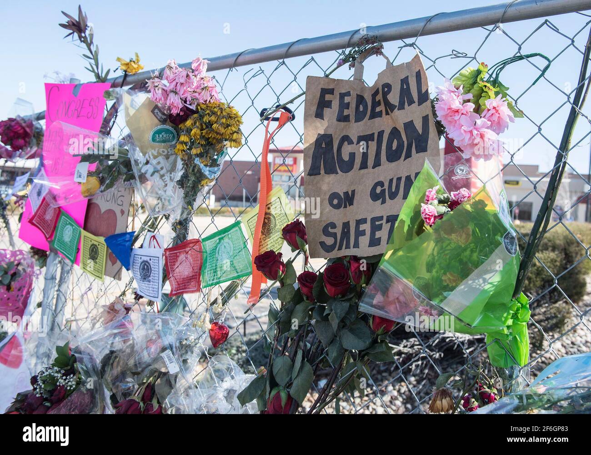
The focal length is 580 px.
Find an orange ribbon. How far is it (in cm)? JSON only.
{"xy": [262, 205], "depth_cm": 137.7}
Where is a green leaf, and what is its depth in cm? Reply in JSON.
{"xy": [302, 383], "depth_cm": 122.0}
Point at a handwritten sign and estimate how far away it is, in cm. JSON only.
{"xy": [364, 156], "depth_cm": 122.8}
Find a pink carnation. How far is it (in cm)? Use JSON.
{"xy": [476, 138], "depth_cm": 103.4}
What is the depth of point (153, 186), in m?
1.658
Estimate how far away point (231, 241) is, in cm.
152.6
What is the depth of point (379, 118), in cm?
121.5
